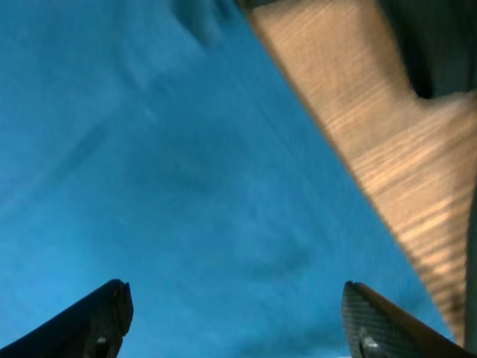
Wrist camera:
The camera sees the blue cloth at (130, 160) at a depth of 20.4 cm.
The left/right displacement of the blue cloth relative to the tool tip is 6.8 cm left.
